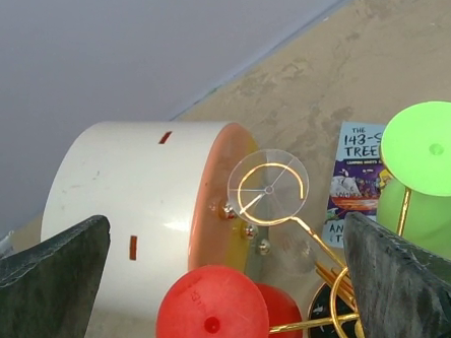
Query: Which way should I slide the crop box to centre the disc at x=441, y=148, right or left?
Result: right
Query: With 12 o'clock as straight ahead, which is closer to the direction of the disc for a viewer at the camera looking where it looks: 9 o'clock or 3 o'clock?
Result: 3 o'clock
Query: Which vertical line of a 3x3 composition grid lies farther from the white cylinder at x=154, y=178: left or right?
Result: right
